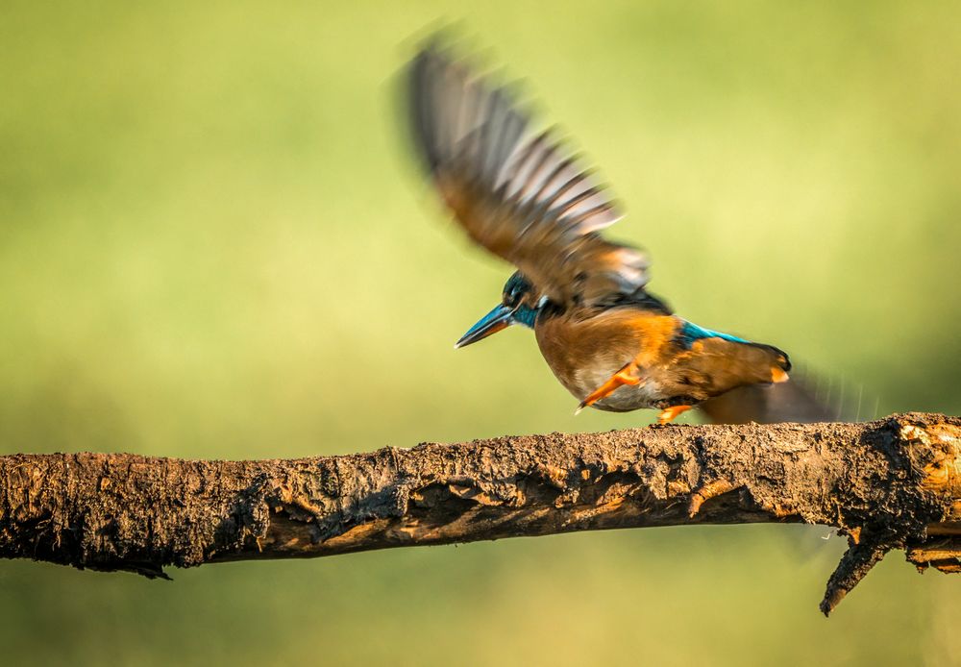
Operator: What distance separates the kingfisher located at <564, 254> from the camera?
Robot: 67.3 centimeters
